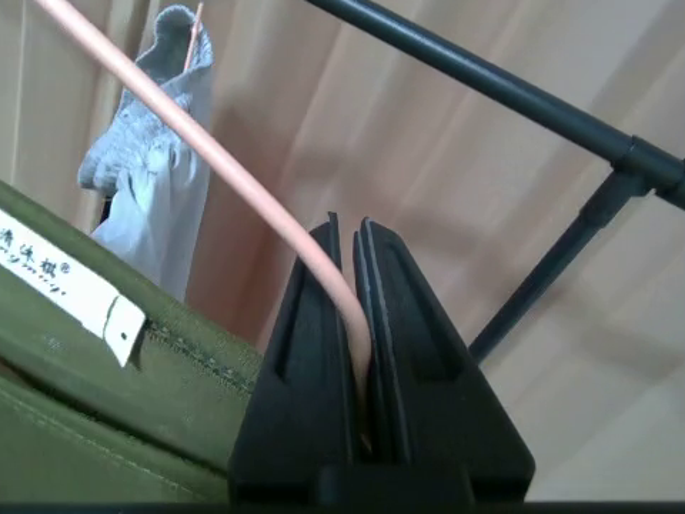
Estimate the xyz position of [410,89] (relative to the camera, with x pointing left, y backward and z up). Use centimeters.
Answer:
(-7.8, -54.7, 19.5)

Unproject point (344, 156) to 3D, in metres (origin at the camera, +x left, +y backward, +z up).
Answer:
(-0.002, -0.609, 0.130)

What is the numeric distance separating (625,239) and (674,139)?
0.13 metres

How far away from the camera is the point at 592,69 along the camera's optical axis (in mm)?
491

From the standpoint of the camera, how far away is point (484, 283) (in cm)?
66.0

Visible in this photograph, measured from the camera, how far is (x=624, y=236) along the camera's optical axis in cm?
58.3

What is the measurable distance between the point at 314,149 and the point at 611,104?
33.8 cm

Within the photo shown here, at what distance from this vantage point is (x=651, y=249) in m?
0.58

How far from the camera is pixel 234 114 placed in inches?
24.09

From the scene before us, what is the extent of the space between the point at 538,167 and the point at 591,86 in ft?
0.33

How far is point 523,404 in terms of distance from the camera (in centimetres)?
76.2

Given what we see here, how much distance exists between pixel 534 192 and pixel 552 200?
25 millimetres

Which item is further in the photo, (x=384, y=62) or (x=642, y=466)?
(x=642, y=466)

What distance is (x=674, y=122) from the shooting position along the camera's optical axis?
50.0 cm

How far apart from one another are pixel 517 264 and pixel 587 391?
25.0cm

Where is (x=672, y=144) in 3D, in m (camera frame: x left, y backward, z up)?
(-0.351, -0.512, 0.119)

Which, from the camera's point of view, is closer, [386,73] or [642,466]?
[386,73]

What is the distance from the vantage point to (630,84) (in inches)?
19.32

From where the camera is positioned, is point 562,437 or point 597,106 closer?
point 597,106

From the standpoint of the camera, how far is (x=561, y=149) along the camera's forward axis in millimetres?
543

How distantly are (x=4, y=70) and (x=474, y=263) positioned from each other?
29.00 inches
